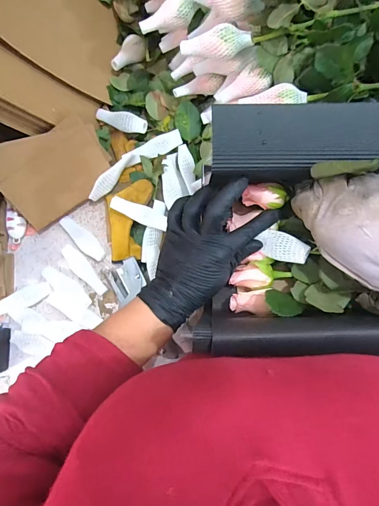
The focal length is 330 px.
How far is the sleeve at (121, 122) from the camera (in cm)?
47.9
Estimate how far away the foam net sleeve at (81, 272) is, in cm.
48.6
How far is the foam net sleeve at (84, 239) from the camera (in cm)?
49.0
